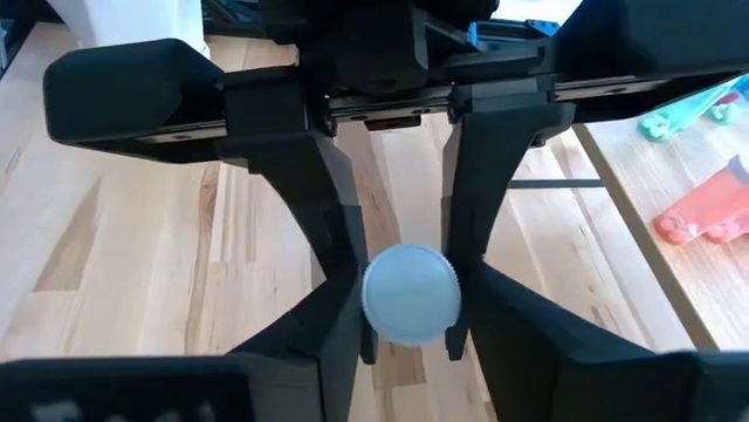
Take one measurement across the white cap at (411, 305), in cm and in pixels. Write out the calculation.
Actual span ≈ 2.5 cm
Edge pixels: (411, 244), (411, 345)
Apparent span = 345 - 244 = 101 px
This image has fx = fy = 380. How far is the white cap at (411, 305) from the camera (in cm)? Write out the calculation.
Depth = focal length * actual span / apparent span = 380 * 2.5 / 101 = 9.4 cm
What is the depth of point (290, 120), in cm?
10.4
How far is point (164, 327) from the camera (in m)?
0.29
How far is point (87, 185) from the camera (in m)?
0.34
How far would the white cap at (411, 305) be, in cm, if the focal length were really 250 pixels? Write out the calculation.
Depth = focal length * actual span / apparent span = 250 * 2.5 / 101 = 6.2 cm
